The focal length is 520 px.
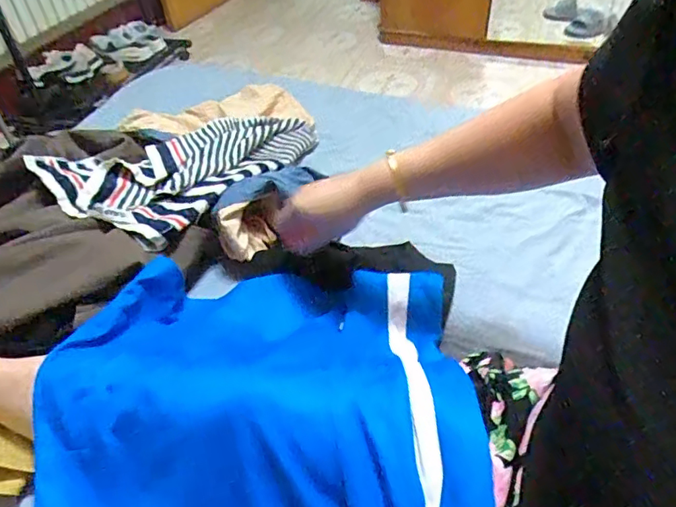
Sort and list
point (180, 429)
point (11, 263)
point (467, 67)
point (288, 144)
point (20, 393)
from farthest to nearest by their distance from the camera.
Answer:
point (467, 67) > point (288, 144) > point (11, 263) > point (20, 393) > point (180, 429)

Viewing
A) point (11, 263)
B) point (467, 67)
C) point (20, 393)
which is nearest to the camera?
point (20, 393)

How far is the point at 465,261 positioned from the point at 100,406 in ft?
1.62

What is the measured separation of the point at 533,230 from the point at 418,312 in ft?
0.93

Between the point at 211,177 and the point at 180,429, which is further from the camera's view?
the point at 211,177

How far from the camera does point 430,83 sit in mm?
2115

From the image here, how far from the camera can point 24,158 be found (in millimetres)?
677

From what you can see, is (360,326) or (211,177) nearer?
(360,326)

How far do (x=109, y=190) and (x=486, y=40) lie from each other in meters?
2.22

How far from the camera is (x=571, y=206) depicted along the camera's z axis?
835 millimetres

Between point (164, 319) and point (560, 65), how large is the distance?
2.49 m

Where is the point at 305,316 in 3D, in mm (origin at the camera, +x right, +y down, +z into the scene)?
(-38, 75, 622)

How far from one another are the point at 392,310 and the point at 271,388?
0.23 metres

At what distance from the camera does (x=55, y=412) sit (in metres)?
0.50

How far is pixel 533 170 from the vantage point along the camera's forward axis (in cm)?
51.7

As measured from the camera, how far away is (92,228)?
0.67m

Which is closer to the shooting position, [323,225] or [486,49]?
[323,225]

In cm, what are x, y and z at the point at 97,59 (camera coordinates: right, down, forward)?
(-96.3, -77.8, 208.3)

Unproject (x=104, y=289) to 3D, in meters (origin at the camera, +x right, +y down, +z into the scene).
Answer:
(-0.277, 0.043, 0.618)

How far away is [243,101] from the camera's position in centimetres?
102.3

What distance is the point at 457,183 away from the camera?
538 mm

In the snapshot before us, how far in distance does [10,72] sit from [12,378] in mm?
1572

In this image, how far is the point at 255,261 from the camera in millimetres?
708
